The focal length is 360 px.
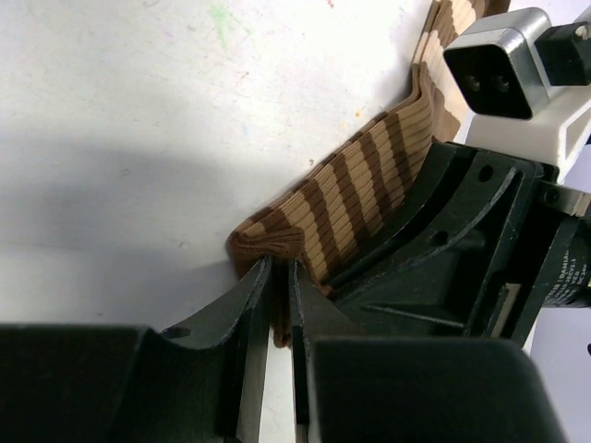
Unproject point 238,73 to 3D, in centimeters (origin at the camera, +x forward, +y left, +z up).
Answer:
(14.3, 2.2, 6.0)

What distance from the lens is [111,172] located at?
0.382 feet

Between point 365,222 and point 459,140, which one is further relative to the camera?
point 459,140

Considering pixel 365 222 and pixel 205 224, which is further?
pixel 365 222

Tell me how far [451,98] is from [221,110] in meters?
0.193

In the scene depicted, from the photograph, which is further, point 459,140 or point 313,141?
point 459,140

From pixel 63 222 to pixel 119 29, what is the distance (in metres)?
0.062

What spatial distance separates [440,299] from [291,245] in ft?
0.255

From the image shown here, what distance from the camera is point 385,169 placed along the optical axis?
8.17 inches

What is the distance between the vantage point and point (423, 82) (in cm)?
21.9

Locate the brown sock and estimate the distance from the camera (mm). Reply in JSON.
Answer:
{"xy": [360, 194], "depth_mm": 195}

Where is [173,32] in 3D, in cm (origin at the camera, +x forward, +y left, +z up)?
(12.3, 4.1, 6.5)

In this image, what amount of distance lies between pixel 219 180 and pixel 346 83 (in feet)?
0.298

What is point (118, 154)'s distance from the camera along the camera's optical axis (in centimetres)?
11.7

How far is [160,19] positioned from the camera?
119 mm

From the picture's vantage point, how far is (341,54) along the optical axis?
18.1 centimetres

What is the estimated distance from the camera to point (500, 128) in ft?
0.579

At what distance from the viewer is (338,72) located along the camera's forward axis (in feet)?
0.596
